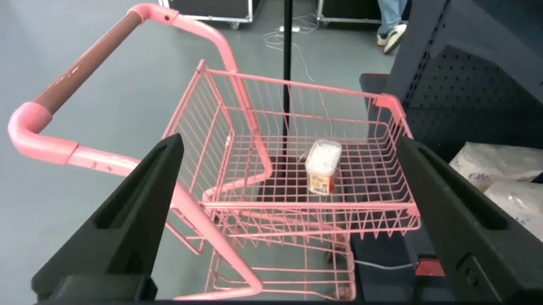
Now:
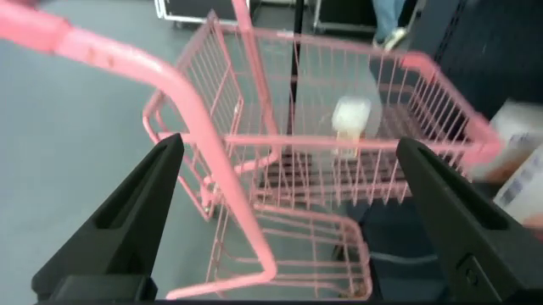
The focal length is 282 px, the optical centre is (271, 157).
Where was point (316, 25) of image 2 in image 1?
[319, 20]
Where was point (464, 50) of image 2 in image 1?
[433, 90]
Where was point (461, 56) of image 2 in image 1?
[431, 95]
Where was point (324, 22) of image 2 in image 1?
[327, 17]
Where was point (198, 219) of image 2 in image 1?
hidden
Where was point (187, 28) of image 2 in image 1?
hidden
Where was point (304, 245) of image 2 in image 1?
[297, 252]
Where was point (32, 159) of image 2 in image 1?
[54, 168]
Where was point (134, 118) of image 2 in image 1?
[143, 124]
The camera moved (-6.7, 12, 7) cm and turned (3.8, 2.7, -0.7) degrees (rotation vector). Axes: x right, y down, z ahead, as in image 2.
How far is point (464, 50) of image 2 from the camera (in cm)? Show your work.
In image 1: (433, 90)
Lens distortion: small
Corrected for the turn = (433, 90) rotated by (-3.8, -2.7, 0.7) degrees = (414, 113)
Disparity in y = 113 - 50 = 63 px
Pixels from centre = 113 - 157 = -44 px
Depth = (focal length * move down - pixels from centre * move ahead) / disparity = (282 * 12 - (-44) * 7) / 63 = (3384 - (-308)) / 63 = 3692 / 63 = 58.6 cm
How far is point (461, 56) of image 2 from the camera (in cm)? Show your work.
In image 1: (431, 95)
Lens distortion: small
Corrected for the turn = (431, 95) rotated by (-3.8, -2.7, 0.7) degrees = (413, 117)
Disparity in y = 117 - 56 = 61 px
Pixels from centre = 117 - 157 = -40 px
Depth = (focal length * move down - pixels from centre * move ahead) / disparity = (282 * 12 - (-40) * 7) / 61 = (3384 - (-280)) / 61 = 3664 / 61 = 60.1 cm
